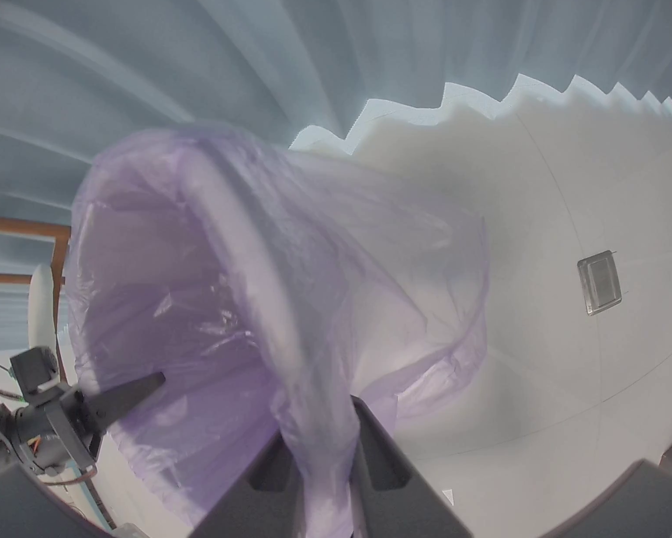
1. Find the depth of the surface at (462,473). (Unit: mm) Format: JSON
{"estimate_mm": 334}
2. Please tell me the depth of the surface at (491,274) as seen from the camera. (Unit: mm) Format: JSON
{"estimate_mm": 391}
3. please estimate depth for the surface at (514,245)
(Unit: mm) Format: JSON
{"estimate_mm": 383}
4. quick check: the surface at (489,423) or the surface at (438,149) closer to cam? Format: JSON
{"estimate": "surface at (489,423)"}
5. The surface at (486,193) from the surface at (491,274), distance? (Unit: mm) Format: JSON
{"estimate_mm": 170}
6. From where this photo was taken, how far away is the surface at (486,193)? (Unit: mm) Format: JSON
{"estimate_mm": 412}
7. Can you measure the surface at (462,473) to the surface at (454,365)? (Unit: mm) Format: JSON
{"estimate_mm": 266}
